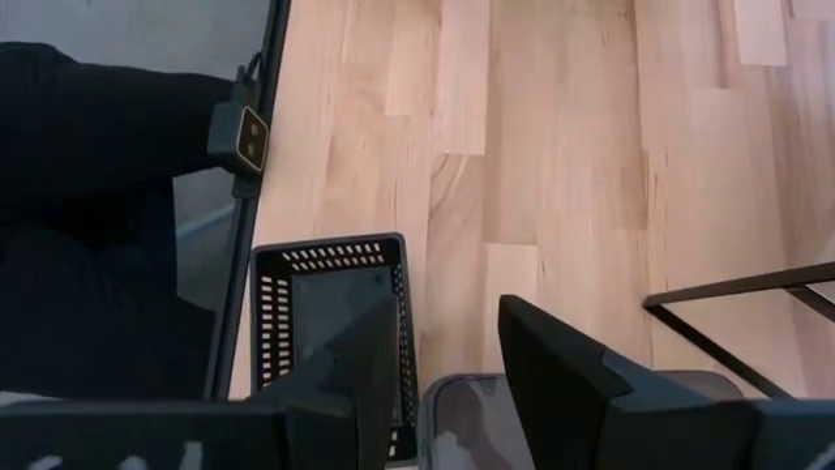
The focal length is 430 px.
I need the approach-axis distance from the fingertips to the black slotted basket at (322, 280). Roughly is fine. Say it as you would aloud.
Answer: two hundred twenty-two millimetres
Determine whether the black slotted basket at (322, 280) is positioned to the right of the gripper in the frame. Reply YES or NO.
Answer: NO
